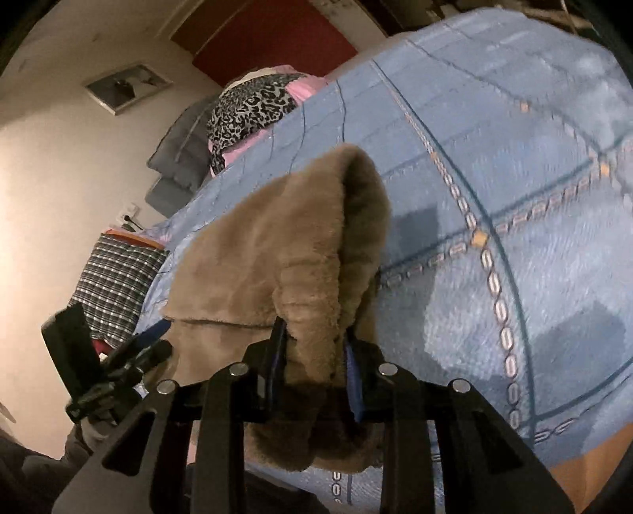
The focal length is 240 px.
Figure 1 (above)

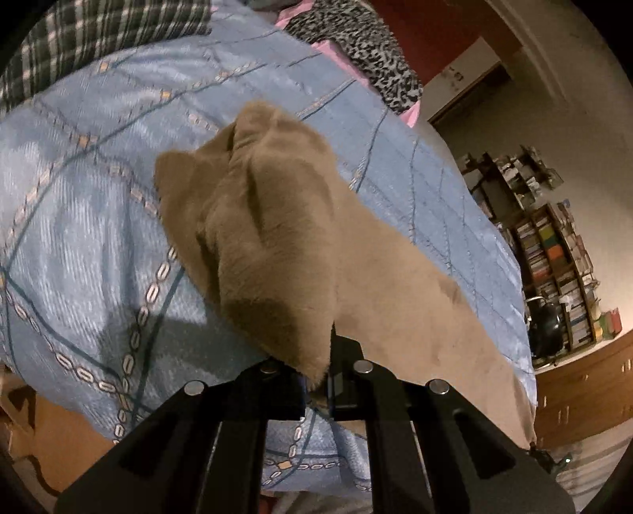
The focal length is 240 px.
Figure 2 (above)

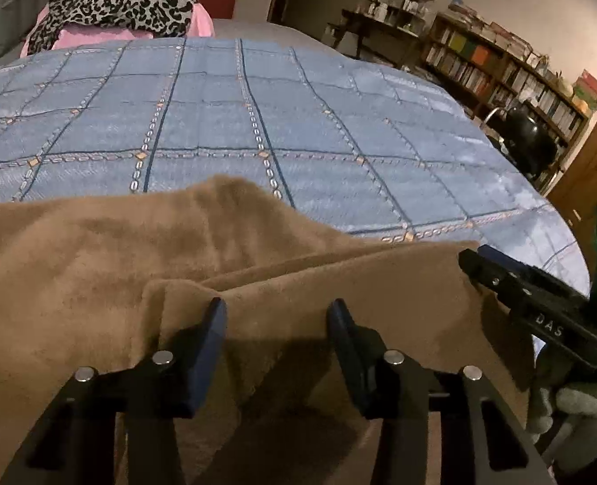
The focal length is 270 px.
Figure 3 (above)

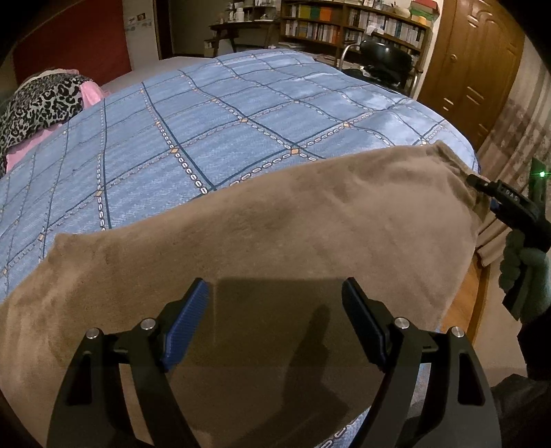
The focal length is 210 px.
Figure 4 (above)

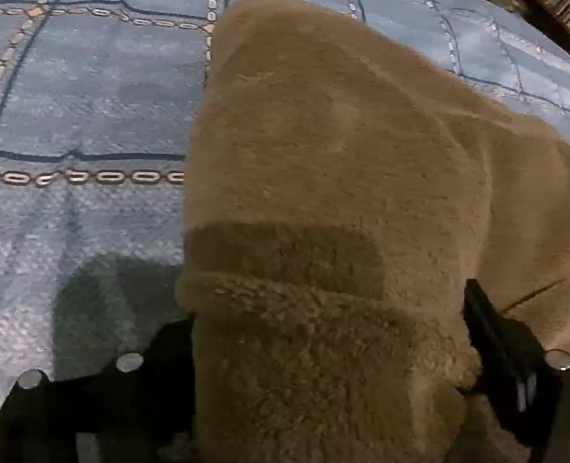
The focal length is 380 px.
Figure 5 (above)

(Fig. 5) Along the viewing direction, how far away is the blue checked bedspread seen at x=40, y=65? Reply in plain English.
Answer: About 15.6 centimeters.
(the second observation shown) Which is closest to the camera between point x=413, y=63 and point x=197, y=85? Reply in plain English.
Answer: The closer one is point x=197, y=85.
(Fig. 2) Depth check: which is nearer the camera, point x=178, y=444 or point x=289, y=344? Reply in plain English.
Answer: Point x=178, y=444 is closer to the camera.
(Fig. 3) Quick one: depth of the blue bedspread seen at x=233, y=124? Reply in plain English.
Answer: 31.3 centimeters.
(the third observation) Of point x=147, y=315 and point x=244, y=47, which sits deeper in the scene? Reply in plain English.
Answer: It would be point x=244, y=47.
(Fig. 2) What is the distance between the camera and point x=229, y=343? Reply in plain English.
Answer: 14.2 centimeters, roughly.
